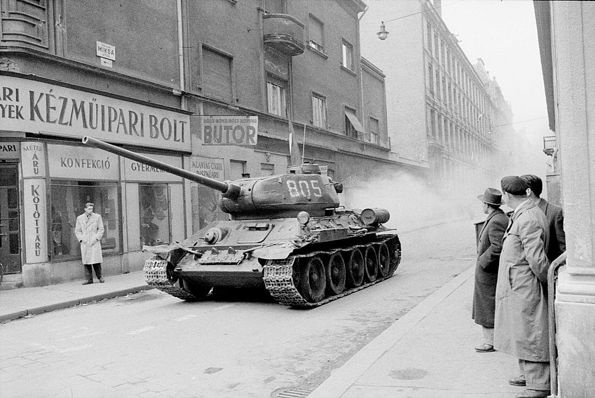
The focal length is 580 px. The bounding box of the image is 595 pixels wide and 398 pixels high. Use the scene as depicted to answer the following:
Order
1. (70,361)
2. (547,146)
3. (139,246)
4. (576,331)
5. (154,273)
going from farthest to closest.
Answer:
(547,146) → (139,246) → (154,273) → (70,361) → (576,331)

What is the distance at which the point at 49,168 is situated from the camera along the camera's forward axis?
11617 mm

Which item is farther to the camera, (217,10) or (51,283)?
(217,10)

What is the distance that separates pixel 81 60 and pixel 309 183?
19.2ft

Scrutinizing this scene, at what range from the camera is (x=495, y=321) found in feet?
14.5

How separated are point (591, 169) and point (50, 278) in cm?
1047

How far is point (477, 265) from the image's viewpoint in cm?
552

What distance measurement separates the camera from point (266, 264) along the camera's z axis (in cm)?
848

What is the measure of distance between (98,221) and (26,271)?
164 cm

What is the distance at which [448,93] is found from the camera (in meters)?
46.0

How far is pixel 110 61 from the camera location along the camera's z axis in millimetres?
13211

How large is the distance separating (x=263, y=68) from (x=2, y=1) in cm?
943

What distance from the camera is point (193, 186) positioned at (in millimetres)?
15836

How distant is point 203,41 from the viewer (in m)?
16.3

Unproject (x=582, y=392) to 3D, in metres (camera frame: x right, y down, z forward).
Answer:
(1.82, 1.24, 3.68)

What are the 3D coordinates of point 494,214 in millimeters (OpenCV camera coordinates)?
(1898, 146, 5551)

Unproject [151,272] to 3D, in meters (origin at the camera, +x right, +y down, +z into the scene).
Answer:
(-2.32, 1.17, 9.12)

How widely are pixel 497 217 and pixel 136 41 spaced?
11.1 meters

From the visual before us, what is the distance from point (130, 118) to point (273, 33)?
7537 millimetres

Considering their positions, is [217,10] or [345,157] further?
[345,157]

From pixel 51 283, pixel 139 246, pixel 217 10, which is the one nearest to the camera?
pixel 51 283

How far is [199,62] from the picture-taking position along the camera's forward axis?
16.0 m

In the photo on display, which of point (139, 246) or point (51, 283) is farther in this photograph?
point (139, 246)
